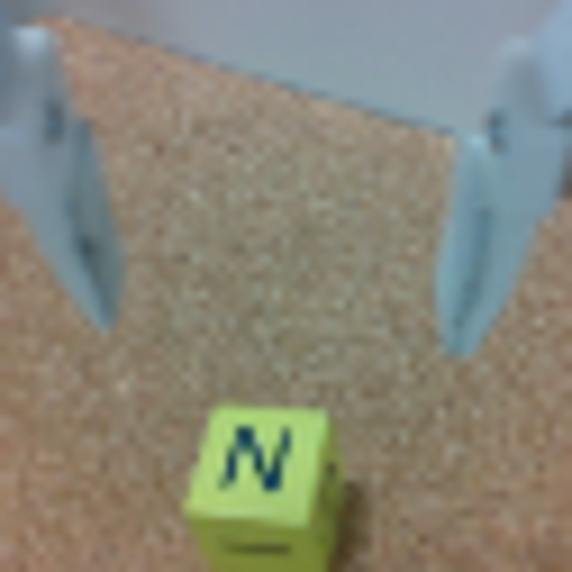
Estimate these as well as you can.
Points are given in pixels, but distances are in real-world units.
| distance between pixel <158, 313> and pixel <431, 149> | 128 mm |
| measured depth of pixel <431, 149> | 384 mm |
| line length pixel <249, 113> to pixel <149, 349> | 130 mm |
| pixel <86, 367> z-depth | 335 mm |
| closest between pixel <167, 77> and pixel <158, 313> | pixel <158, 313> |
